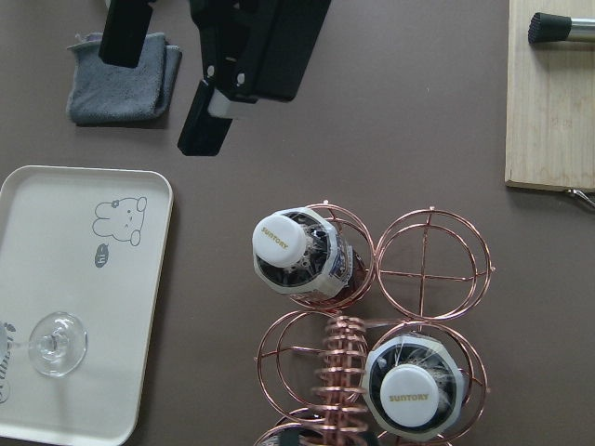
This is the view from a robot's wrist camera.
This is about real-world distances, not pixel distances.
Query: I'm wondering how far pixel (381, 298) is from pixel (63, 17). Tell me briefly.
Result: Around 57.0 centimetres.
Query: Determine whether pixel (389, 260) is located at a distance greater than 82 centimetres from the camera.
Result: No.
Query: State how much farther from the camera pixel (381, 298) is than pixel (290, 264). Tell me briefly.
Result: 16.7 centimetres, approximately.
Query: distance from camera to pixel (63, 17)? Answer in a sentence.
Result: It's roughly 59.6 centimetres from the lens.
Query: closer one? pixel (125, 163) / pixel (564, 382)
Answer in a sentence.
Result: I'd say pixel (564, 382).
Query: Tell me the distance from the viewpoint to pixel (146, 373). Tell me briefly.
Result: 46.8 centimetres.
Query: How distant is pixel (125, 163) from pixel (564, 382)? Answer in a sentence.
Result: They're about 53.6 centimetres apart.
